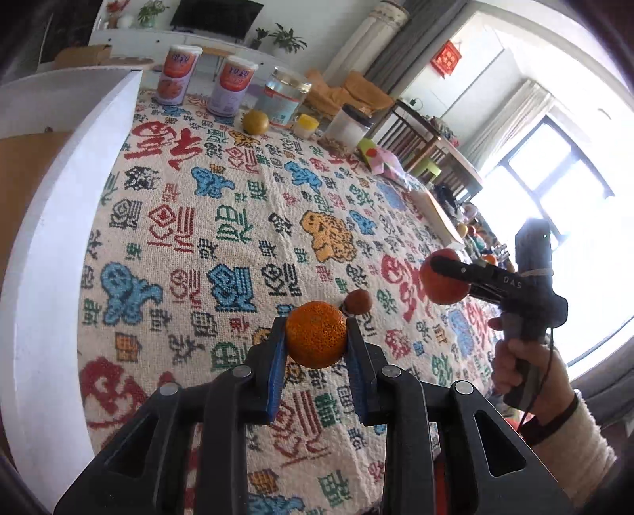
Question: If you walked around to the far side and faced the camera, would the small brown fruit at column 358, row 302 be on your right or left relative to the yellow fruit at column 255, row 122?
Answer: left

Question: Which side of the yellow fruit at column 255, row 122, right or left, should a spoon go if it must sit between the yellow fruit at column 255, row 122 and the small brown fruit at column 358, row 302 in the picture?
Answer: right

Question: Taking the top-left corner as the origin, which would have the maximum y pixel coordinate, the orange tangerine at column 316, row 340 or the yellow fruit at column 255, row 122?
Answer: the orange tangerine

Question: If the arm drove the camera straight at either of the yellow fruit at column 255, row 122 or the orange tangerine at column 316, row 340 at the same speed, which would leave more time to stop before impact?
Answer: the yellow fruit

